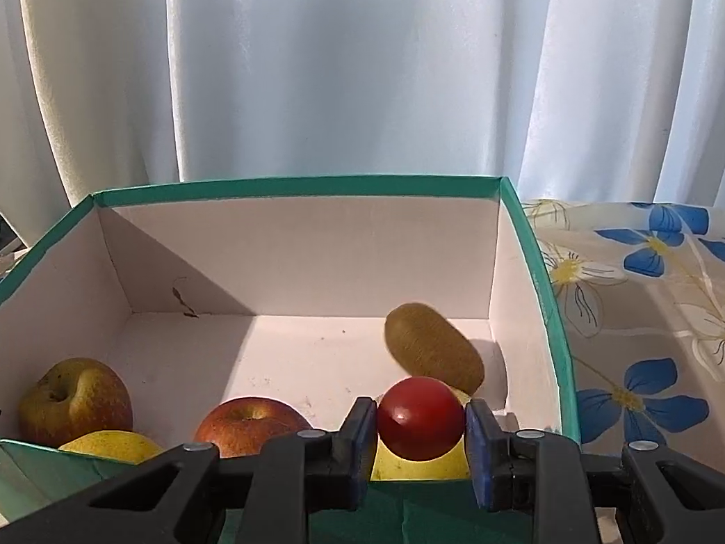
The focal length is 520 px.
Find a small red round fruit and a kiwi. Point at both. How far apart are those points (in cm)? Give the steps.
Small red round fruit: at (421, 419), depth ~ 13.1 cm
Kiwi: at (425, 344), depth ~ 29.8 cm
Gap across the image ~ 0.4 cm
Depth gap = 29.8 - 13.1 = 16.7 cm
Distance = sqrt(gap across the image**2 + depth gap**2) = sqrt(0.4**2 + 16.7**2) = 16.7 cm
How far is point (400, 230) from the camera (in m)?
0.321
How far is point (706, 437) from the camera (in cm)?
26.9
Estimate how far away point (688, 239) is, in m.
0.438
